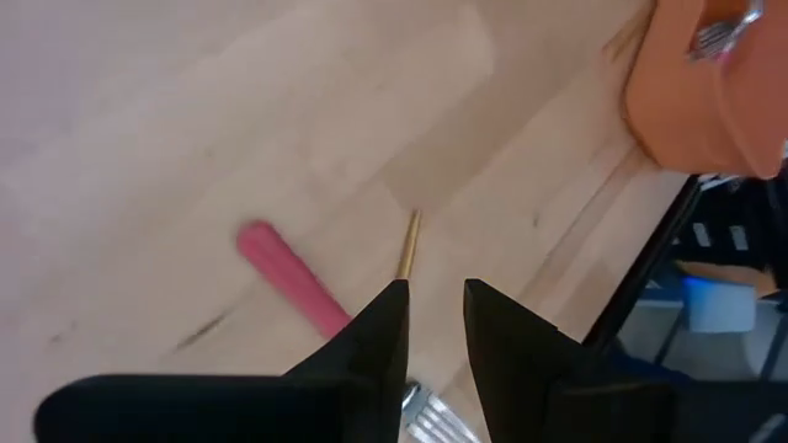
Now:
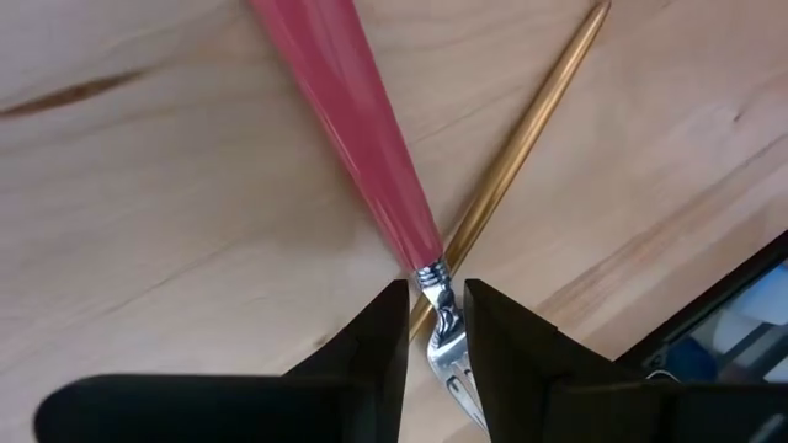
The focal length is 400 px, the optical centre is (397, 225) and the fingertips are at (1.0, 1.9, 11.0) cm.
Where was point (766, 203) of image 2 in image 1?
[598, 259]
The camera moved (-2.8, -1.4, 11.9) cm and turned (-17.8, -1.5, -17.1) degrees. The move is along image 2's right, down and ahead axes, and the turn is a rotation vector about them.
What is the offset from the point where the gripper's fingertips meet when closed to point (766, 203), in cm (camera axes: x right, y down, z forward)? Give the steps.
Match in image 1: (598, 259)
Lens distortion: small
Without the rotation = (598, 259) rotated by (17.8, 1.5, 17.1) degrees = (610, 196)
Parallax in x = 610 - 766 = -156 px
Pixels from centre = 610 - 397 = 213 px
Depth = (focal length · move right - pixels from centre · move ahead) / parallax = (400 · (-2.8) - 213 · 11.9) / (-156) = (-1120 - 2534.7) / (-156) = -3654.7 / (-156) = 23.4 cm
Right of the camera ≈ 21.9 cm
Down from the camera ≈ -1.3 cm
From the fingertips = (right, down, depth) - fingertips = (21.9, -1.3, 23.4) - (1.0, 1.9, 11.0) = (20.9, -3.2, 12.4) cm
Between the fingers? no
